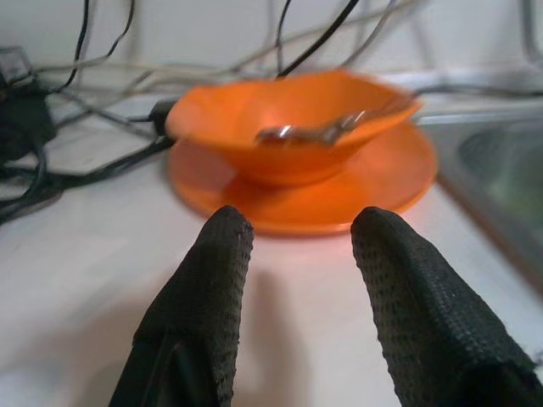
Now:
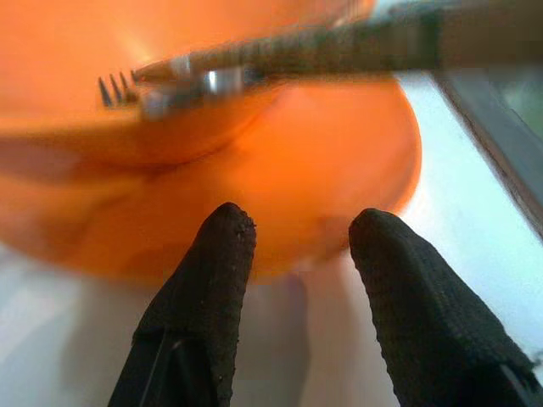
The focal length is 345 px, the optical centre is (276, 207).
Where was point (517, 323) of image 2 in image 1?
hidden
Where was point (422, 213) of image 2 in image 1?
hidden
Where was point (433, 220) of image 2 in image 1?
hidden
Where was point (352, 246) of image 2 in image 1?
on the gripper
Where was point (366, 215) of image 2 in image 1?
on the gripper
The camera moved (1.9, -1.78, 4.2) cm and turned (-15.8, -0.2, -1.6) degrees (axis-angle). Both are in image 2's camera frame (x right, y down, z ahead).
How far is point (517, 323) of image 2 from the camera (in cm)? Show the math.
Match in image 1: hidden, so can't triangulate
Depth by eye ≈ 11.2 cm
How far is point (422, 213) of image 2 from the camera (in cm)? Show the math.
Match in image 1: hidden, so can't triangulate
Depth by eye ≈ 14.2 cm
